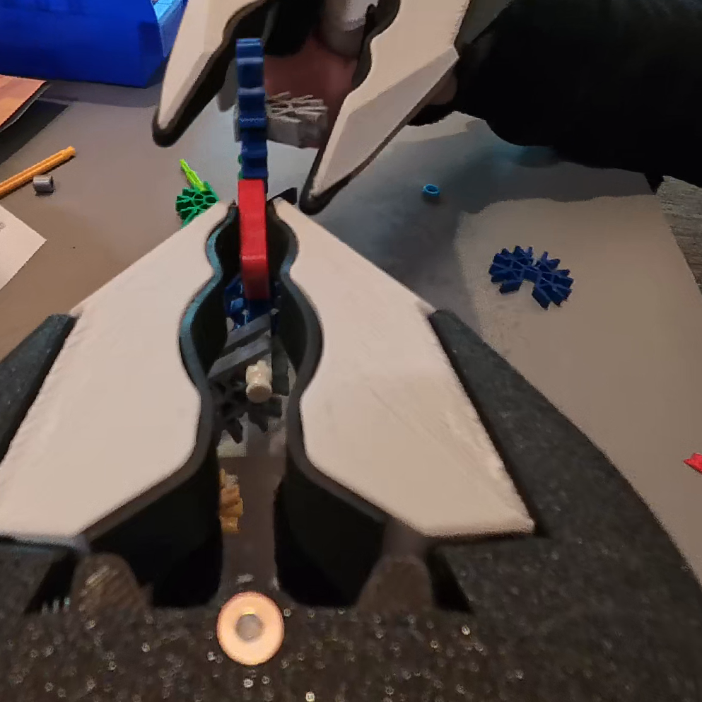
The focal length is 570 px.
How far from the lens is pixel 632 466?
0.243m

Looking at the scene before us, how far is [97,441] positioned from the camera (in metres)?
0.071

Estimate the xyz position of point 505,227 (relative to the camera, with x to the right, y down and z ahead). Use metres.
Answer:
(0.082, -0.071, 0.326)

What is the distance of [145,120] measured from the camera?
347 millimetres

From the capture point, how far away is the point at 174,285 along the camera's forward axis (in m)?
0.097

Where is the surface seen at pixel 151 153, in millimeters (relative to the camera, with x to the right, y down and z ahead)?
(-125, -123, 324)

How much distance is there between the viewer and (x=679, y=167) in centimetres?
35.7

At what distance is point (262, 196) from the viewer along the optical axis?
125 millimetres

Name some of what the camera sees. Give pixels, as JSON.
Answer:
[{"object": "grey table", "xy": [560, 394]}]

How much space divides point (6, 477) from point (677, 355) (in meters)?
0.283

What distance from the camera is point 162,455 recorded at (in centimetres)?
7.1

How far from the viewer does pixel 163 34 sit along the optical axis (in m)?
0.342
